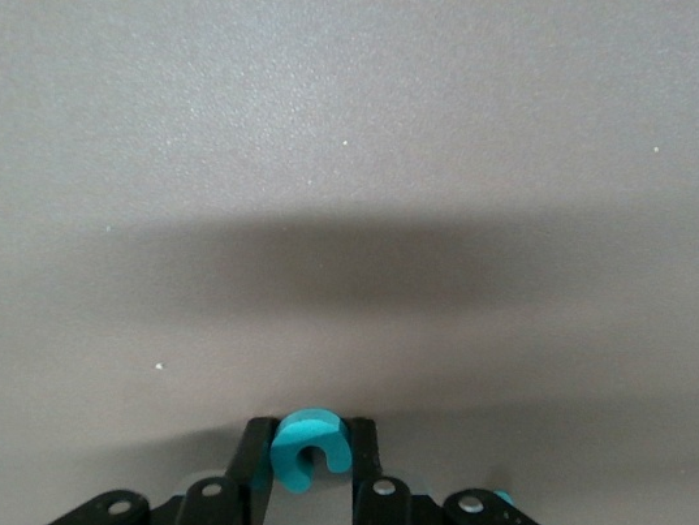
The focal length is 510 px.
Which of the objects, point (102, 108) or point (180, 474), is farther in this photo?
point (180, 474)

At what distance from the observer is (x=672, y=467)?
16.6 centimetres

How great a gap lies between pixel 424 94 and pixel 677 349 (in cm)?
11.2

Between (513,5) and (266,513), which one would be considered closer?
(513,5)

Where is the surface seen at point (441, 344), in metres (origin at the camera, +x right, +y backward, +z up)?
(0.028, -0.155, -0.025)

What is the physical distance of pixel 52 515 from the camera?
158 millimetres

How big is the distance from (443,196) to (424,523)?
0.279 feet

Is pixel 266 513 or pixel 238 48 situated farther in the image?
pixel 266 513

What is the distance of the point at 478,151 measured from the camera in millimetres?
145

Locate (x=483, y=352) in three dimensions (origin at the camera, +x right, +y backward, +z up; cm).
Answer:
(4.1, -15.6, -2.8)

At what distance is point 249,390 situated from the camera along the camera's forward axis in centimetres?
15.4

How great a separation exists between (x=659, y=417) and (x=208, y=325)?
0.146m

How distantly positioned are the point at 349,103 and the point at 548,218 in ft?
0.221

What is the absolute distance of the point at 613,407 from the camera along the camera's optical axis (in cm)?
16.1

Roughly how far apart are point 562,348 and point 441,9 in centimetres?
10.6

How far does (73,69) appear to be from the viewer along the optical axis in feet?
0.444

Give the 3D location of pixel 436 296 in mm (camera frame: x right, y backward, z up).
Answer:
(26, -152, -10)

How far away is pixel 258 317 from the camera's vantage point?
15.0 cm

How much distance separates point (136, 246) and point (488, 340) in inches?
4.28

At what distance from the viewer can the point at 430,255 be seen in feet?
0.491

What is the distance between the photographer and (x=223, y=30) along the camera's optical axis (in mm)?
136
